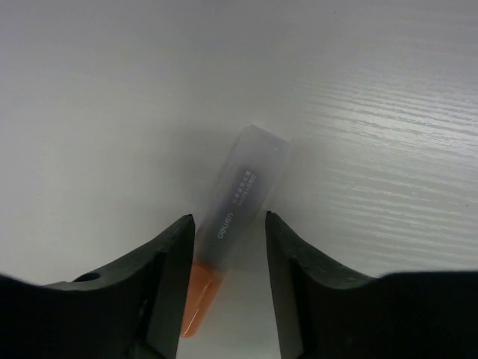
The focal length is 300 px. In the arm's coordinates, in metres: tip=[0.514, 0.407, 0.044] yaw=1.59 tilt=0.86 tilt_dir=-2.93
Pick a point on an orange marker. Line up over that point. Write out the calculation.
Orange marker: at (240, 188)
Spot straight below the gripper: (230, 219)
Gap right in the image ≈ 0.005 m
Gap up in the image ≈ 0.016 m
Image right, in the arm's axes = (cos(yaw), sin(yaw)) = (cos(1.59), sin(1.59)) = (-0.019, 1.000)
Image up, in the arm's axes = (-sin(yaw), cos(yaw)) = (-1.000, -0.019)
Move = gap right * image right + gap up * image up = 0.005 * (-0.019, 1.000) + 0.016 * (-1.000, -0.019) = (-0.016, 0.005) m
Target = tip + move = (0.514, 0.407) + (-0.016, 0.005) = (0.498, 0.412) m
Length of the move = sqrt((-0.016)^2 + 0.005^2) = 0.017 m
Lined up before moving (within 0.02 m)? 0.017 < 0.02, so yes
